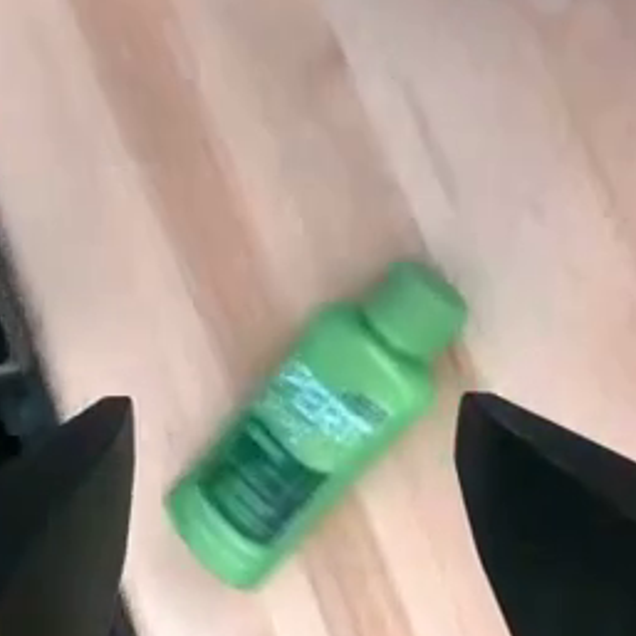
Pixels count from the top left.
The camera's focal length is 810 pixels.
Planning a pinch grasp: is the green bottle narrower than the 2 cm finger gap?
no
depth from camera for the green bottle
about 19.3 cm
From end to end, how long is the green bottle?
about 9.8 cm
